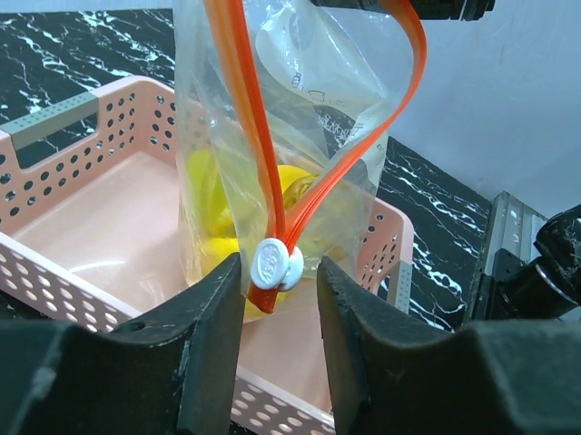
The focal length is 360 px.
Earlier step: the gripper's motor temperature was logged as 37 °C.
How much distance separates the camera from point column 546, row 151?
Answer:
around 586 mm
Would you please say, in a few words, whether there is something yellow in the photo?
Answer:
Yes, there is.
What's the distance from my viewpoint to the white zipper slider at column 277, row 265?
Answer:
around 116 mm
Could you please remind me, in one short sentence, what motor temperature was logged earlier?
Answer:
The logged motor temperature was 37 °C.
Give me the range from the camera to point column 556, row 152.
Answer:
around 580 mm
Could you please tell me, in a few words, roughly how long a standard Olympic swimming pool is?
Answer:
About 50 metres.
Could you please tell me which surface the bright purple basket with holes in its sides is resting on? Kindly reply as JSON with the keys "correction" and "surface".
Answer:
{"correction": "The basket is pale pink or beige, not bright purple.", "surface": "a black surface with white marks"}
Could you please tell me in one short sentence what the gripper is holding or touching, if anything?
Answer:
The gripper's fingertips are at the white slider on the orange zipper of a clear bag.
